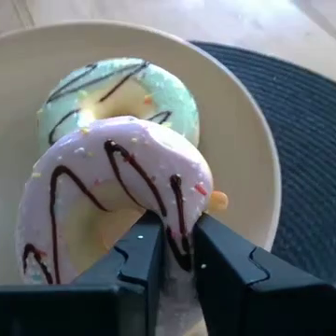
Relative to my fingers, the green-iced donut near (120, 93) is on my left.
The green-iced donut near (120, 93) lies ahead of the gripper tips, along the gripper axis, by 0.07 m.
